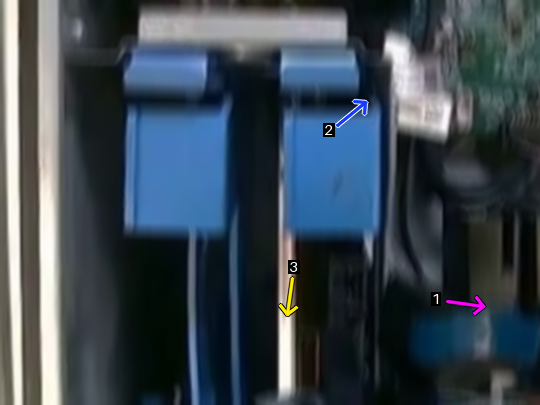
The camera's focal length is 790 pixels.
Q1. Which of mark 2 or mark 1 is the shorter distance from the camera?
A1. Mark 2 is nearer the lens.

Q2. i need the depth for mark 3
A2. Depth: 18.0 cm.

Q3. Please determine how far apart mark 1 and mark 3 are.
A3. Roughly 8.0 cm.

